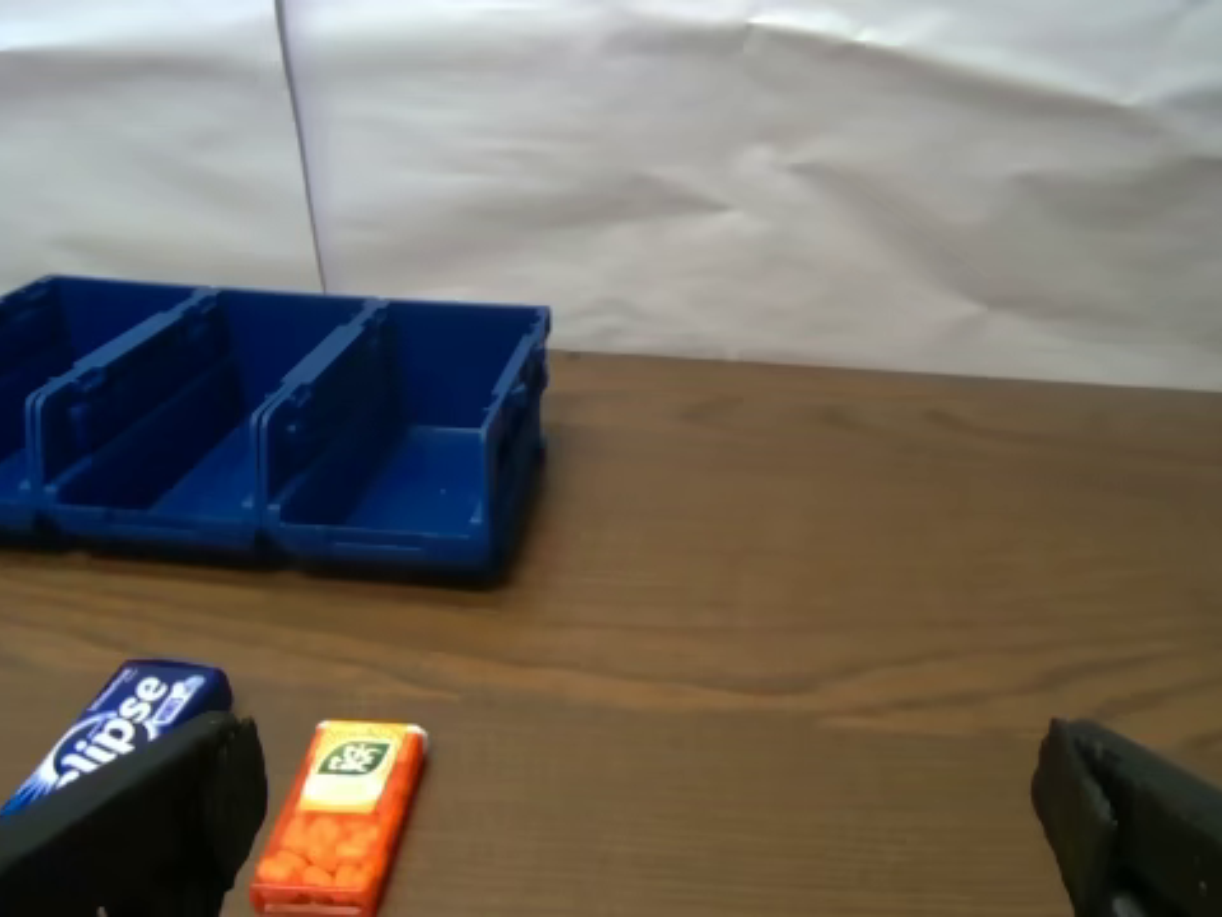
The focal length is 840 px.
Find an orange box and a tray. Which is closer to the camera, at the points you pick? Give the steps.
Orange box: at (339, 813), depth ≈ 26.1 cm
Tray: at (204, 419), depth ≈ 46.2 cm
Compare the depths: 26.1 < 46.2
Closer: orange box
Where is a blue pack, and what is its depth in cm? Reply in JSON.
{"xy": [110, 727], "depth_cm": 27.2}
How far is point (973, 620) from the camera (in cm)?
38.0
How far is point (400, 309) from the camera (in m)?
0.467
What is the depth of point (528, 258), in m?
0.581
